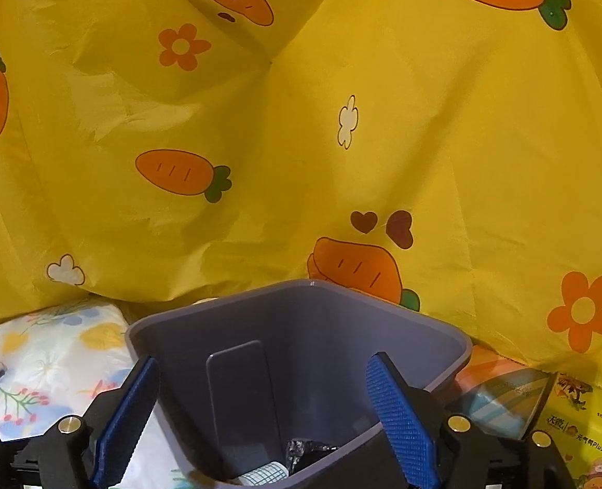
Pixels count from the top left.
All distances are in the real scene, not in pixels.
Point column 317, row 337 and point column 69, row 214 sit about 0.418 meters from each other.
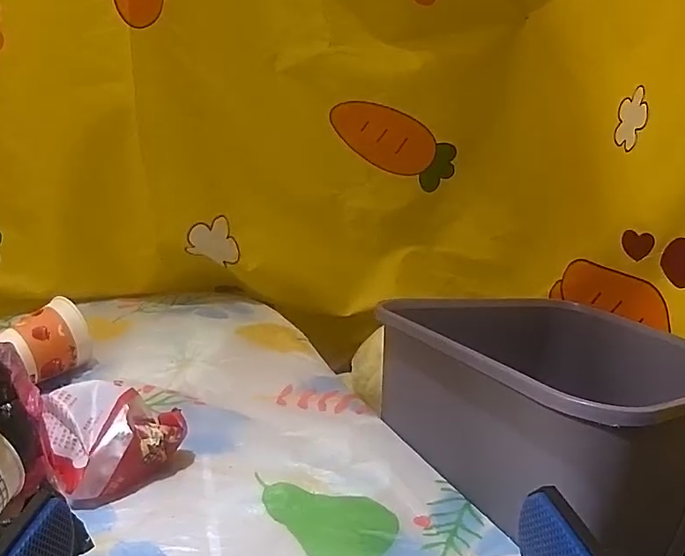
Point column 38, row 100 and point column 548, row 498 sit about 0.587 meters from each other.
